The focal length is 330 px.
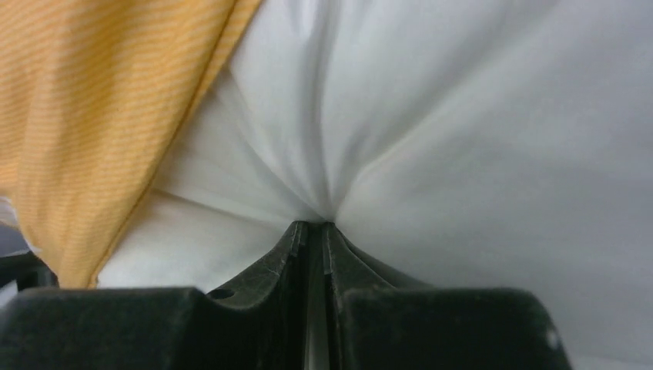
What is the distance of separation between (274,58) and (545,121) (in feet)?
0.312

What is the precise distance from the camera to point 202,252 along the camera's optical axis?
6.08 inches

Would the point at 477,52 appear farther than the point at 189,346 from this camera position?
Yes

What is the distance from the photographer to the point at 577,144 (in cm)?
10.5

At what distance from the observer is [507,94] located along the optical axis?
0.343ft

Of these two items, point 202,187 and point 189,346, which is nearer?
point 189,346

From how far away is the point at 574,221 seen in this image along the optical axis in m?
0.110

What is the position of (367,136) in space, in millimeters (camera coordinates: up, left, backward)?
(18, -14, -122)

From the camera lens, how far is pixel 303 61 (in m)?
0.119

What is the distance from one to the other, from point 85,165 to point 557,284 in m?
0.210

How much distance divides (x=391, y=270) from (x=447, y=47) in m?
0.081

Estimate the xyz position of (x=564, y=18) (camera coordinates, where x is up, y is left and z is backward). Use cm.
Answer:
(5.0, -7.0, -9.8)

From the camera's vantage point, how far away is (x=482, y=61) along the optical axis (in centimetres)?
10.3

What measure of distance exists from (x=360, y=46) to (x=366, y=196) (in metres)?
0.053

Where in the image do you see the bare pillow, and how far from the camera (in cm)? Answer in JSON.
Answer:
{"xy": [462, 139], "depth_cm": 11.1}

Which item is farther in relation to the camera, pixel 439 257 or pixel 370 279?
pixel 439 257

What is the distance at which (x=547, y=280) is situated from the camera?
0.115 meters

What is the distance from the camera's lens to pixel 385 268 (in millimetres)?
130
